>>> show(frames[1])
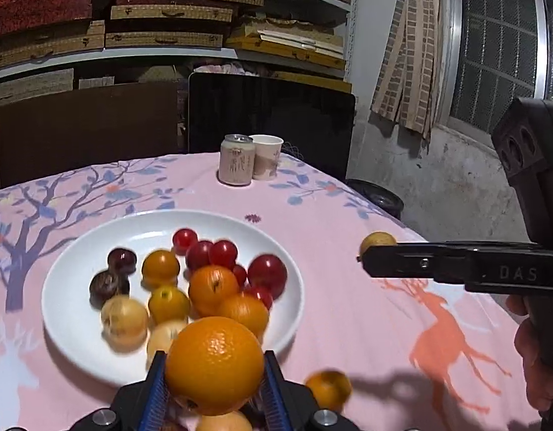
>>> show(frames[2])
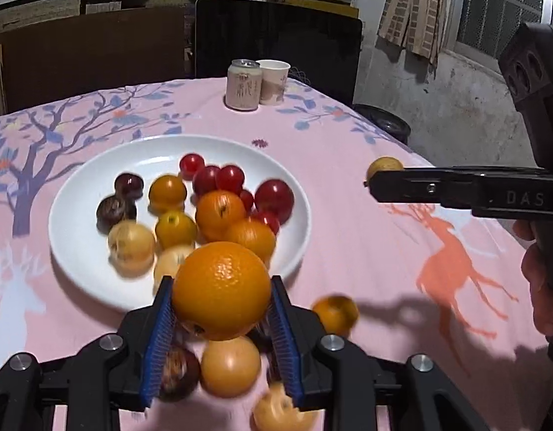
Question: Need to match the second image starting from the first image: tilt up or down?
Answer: down

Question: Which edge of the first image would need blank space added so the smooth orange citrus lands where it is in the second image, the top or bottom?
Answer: bottom

